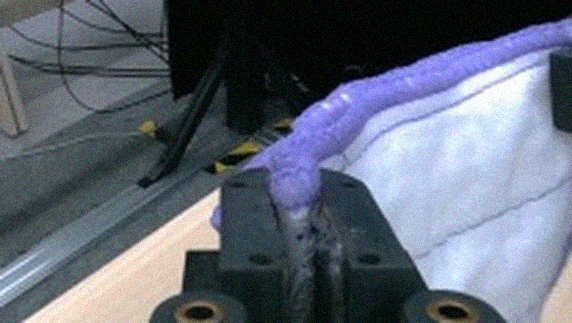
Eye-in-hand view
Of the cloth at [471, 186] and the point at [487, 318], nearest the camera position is the point at [487, 318].
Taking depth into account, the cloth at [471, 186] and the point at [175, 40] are 142 centimeters apart.
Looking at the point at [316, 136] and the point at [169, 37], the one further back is the point at [169, 37].
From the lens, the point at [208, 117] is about 173 centimeters away.
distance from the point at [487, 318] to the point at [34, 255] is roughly 138 centimeters
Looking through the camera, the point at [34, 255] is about 130 centimeters away.
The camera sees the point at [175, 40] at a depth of 149 centimeters.
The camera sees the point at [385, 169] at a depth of 12 centimeters.
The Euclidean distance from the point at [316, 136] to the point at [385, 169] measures 2 centimeters.
